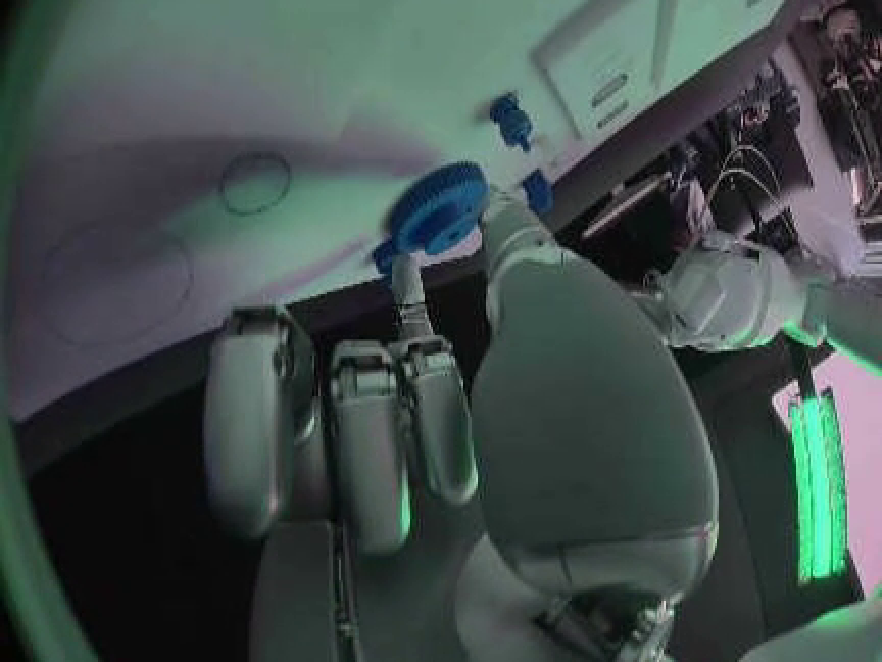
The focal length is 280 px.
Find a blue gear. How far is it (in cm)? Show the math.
Location: (444, 207)
Edge pixels: (393, 234), (486, 187)
Size in pixels = √((486 − 393)² + (234 − 187)²) = 104 px
True size ≈ 5.4 cm
Distance = focal length × true size / size in pixels = 280 × 5.4 / 104 = 14.5 cm
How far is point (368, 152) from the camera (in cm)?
9.1
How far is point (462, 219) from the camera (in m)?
0.152
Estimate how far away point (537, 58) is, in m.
0.092
